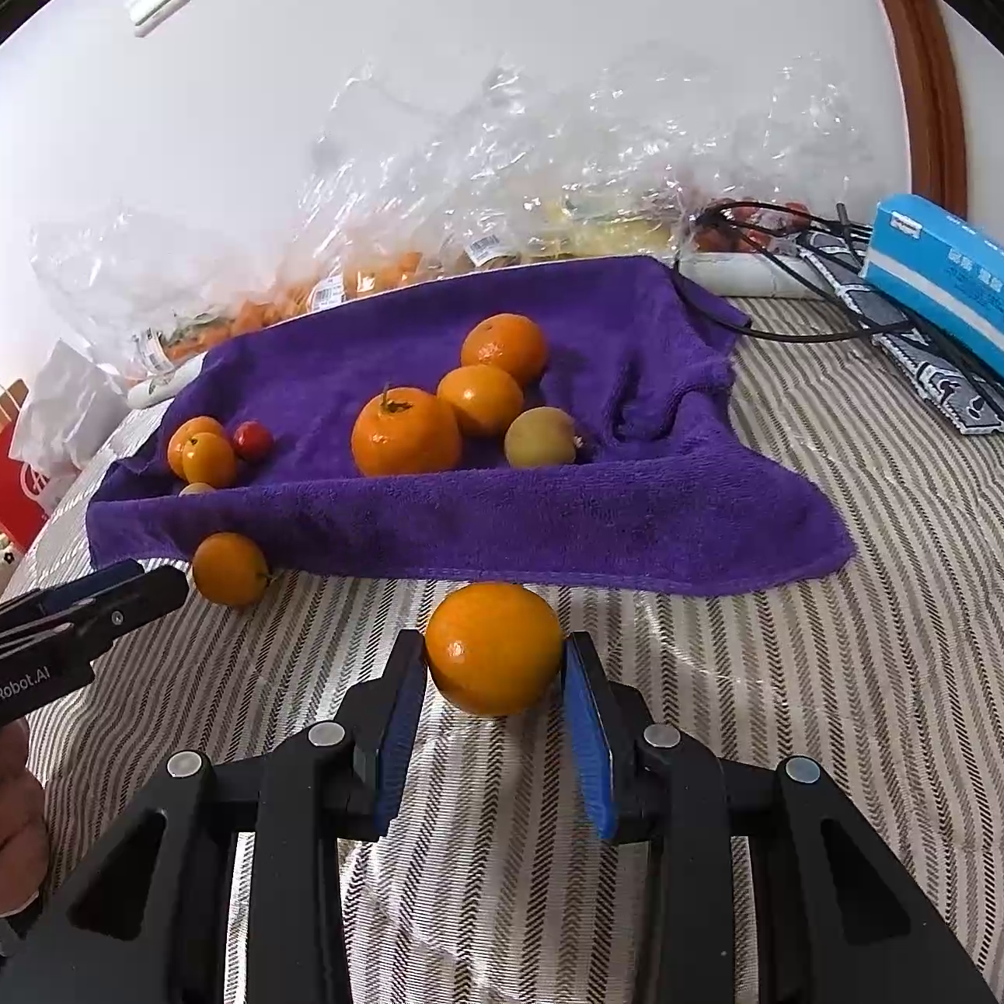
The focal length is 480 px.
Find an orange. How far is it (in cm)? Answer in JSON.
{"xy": [491, 640], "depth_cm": 10.6}
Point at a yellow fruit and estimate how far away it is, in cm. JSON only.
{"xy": [228, 563], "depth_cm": 16.9}
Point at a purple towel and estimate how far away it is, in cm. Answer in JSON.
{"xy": [672, 507], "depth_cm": 12.8}
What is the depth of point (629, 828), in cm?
6.2
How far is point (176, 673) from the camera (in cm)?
16.5
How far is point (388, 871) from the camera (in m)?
0.10
